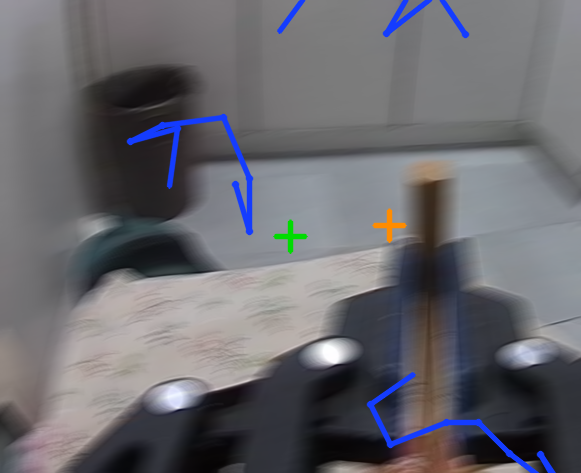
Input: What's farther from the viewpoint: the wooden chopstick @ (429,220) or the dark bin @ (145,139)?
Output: The dark bin lies farther out.
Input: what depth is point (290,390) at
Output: 0.078 meters or so.
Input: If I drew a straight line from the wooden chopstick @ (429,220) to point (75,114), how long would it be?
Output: About 1.105 meters, straight-line.
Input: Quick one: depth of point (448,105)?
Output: Its depth is about 1.303 meters.
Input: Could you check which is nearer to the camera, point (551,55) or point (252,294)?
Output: Point (252,294), I think.
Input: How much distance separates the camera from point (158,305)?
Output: Roughly 0.609 meters from the viewpoint.
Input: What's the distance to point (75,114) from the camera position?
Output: Close to 1.042 meters.
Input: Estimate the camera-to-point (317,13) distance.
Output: The depth is 1.120 meters.
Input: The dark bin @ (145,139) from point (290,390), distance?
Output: Straight line: 1.013 meters.
